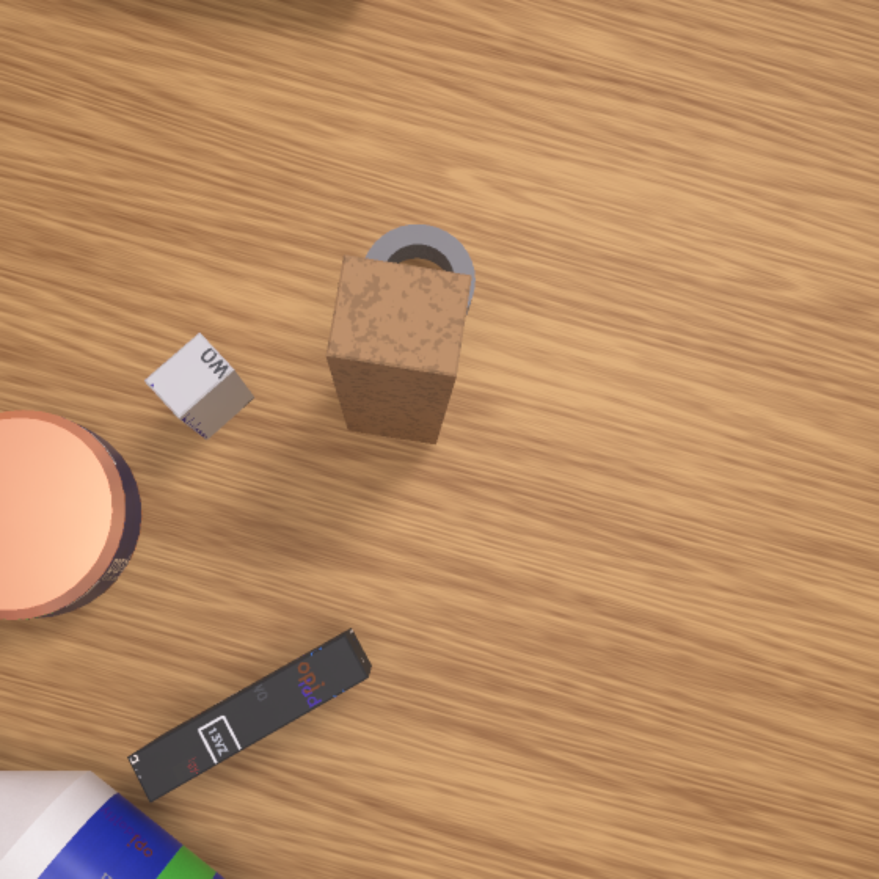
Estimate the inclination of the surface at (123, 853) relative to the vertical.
37 deg
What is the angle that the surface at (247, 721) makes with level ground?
0 deg
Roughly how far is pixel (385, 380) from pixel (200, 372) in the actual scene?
10 centimeters
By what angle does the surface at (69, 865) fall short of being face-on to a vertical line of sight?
28 deg
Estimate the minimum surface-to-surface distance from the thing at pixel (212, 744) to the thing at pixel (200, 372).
10 centimeters
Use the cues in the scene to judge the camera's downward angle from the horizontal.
81 deg
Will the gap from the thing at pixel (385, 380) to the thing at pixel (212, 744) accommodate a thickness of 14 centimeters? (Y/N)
N
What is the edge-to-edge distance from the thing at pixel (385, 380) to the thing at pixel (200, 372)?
4 centimeters
